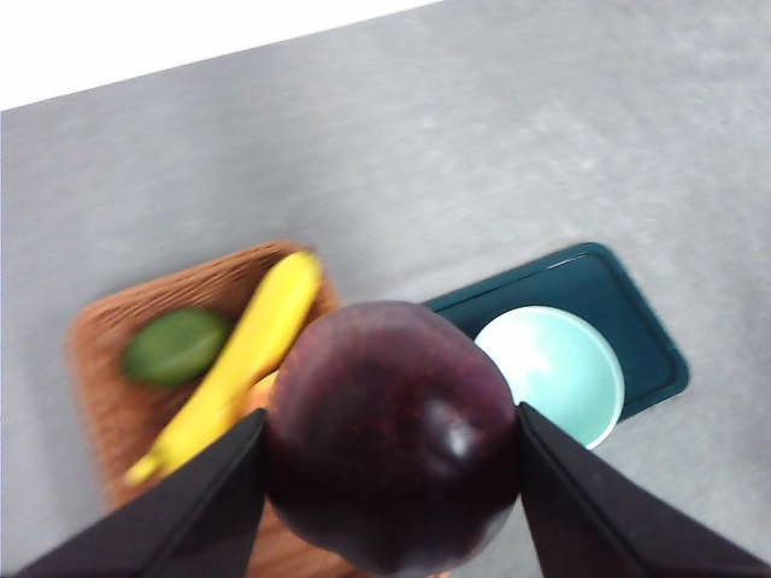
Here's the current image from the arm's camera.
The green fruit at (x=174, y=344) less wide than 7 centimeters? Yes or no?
yes

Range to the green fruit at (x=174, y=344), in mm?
413

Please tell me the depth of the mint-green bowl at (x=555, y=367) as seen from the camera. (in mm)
481

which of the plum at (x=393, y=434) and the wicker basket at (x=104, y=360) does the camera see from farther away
wicker basket

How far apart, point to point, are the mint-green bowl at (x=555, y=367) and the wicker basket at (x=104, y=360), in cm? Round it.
37

